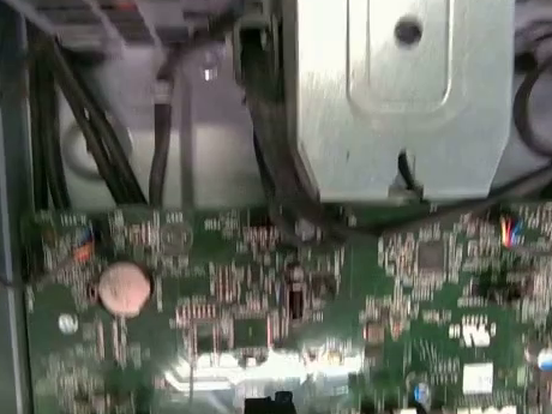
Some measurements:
Give the pixel coordinates of a silvery drive cage.

<402, 58>

What's the depth to the green motherboard at <223, 286>?

7.4 inches

Which of these two is further from the camera: the spot at <66, 385>, the spot at <70, 19>?

The spot at <66, 385>

